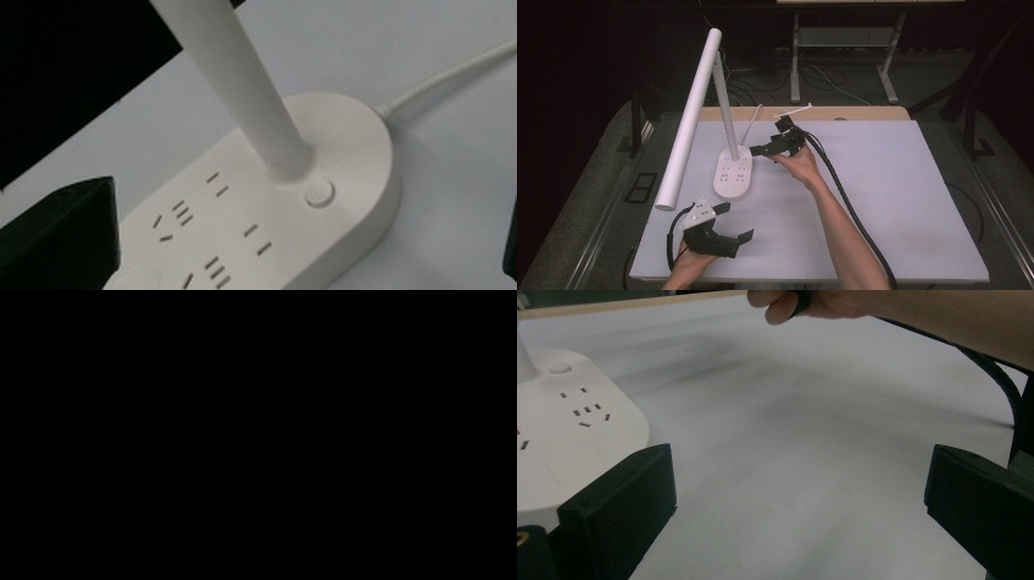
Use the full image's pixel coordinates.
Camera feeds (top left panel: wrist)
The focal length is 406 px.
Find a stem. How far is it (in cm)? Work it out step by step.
Position in the image: (220, 39)
Endpoints: (196, 63), (245, 29)
Span in pixels = sqrt((245 - 196)^2 + (63 - 29)^2) = 60 px
True span: about 2.1 cm
Depth = focal length * true span / span in pixels = 406 * 2.1 / 60 = 14.2 cm
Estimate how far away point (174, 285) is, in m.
0.195
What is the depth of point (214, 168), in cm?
22.9
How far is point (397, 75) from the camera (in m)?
0.259
